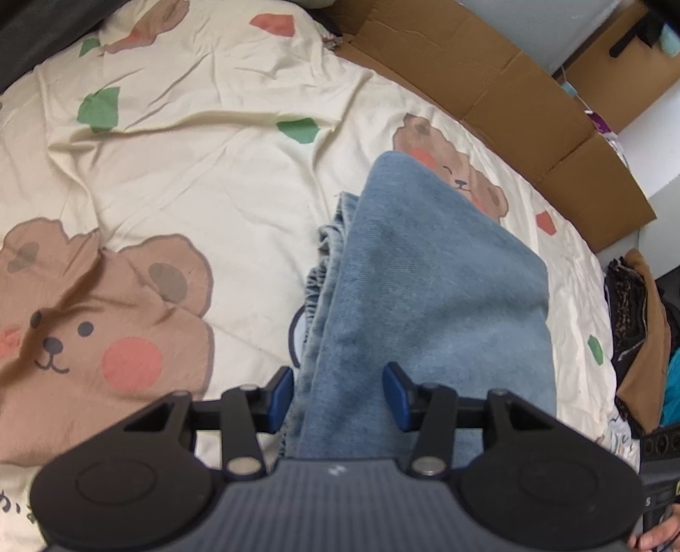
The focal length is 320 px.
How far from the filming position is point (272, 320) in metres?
0.200

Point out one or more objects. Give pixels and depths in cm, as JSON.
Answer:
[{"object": "cream sheet", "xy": [204, 178], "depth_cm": 22.1}]

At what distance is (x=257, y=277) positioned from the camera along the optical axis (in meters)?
0.209

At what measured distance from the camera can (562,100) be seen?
37.8 cm

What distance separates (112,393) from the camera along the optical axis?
0.138 metres

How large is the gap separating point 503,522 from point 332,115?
354 millimetres

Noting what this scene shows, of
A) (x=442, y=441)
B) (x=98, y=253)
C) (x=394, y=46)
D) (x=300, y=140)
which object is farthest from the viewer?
(x=394, y=46)

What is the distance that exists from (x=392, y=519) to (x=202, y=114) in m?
0.309

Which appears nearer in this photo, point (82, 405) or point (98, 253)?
point (82, 405)

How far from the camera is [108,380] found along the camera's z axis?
0.139 m

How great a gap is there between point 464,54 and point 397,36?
138mm

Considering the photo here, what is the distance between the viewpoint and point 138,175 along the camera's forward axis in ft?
0.647

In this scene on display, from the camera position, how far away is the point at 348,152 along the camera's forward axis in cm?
29.8

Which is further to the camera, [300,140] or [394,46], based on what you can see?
[394,46]

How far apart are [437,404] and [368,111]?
0.370 metres

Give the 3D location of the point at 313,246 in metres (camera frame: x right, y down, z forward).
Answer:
(-0.017, -0.039, 0.234)

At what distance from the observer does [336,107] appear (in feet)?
1.011

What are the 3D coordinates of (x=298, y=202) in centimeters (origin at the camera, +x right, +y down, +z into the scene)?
(-3.0, -7.8, 24.5)
